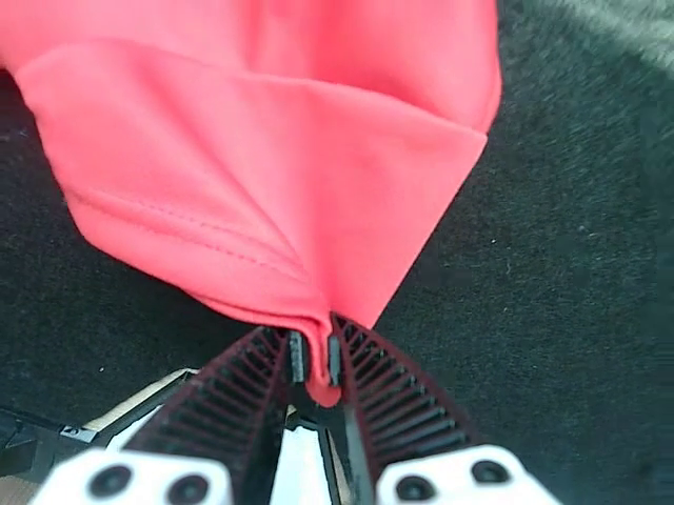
Query: Depth reading at point column 367, row 395? Reply in plain English.
Result: Point column 367, row 395 sits 99 mm from the camera.
Query: Report the depth value at point column 115, row 298. Reply in plain English.
Result: From the look of it, point column 115, row 298 is 206 mm from the camera.
Query: Please determine whether point column 451, row 473 is closer to the camera than point column 345, row 370.
Result: Yep.
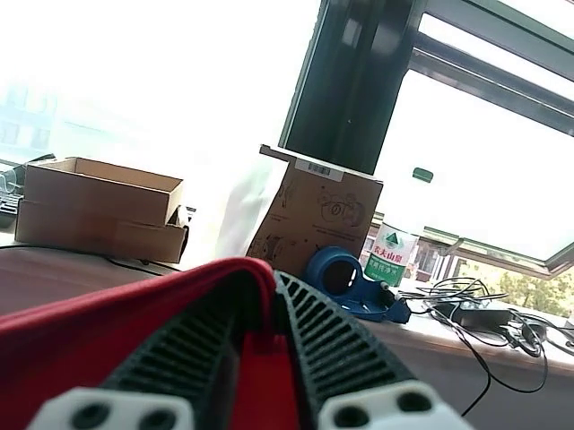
Query: Depth reading at the bottle seen at column 390, row 255? Reply in plain English.
Result: The bottle seen at column 390, row 255 sits 904 mm from the camera.
Query: Report the depth value at point column 108, row 25. Reply in plain English.
Result: From the look of it, point column 108, row 25 is 1026 mm from the camera.
Query: Please determine whether point column 134, row 243 is closer to the camera than point column 345, row 370.
Result: Nope.
